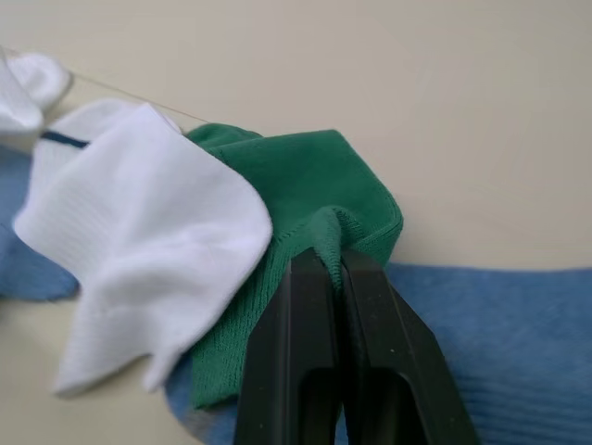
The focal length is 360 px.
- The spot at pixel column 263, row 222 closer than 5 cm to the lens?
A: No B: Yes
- A
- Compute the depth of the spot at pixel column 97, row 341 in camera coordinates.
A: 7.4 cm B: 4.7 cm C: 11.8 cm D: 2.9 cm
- C
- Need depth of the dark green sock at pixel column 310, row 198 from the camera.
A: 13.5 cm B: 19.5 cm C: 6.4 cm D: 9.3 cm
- A
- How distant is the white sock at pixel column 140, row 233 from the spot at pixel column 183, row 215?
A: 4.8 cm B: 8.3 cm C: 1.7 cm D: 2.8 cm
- C
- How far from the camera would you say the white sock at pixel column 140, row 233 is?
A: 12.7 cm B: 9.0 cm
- A
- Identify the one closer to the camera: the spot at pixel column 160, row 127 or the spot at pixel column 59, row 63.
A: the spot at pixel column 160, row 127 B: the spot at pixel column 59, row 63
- A
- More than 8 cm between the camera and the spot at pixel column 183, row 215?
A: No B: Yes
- B
